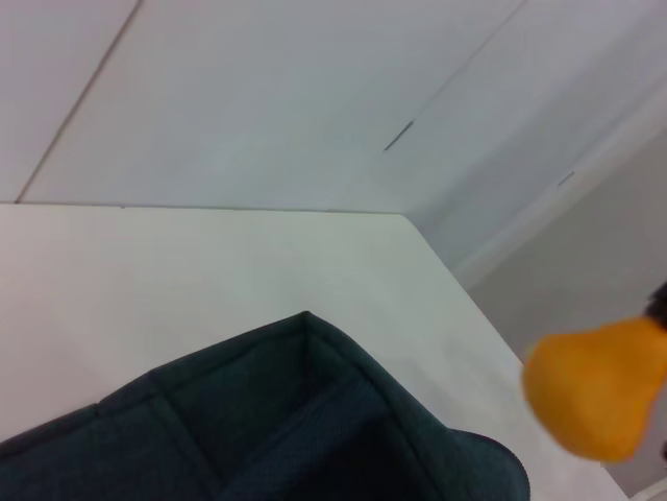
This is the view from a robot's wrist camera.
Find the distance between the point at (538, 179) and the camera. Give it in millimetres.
1105 millimetres
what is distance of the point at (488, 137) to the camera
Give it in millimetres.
805 millimetres
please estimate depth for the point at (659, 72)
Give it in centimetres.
98.1 centimetres
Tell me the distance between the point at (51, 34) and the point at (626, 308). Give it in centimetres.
134.1 centimetres
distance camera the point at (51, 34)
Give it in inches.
13.0 inches
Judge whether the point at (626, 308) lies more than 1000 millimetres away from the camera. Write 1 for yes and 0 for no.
1
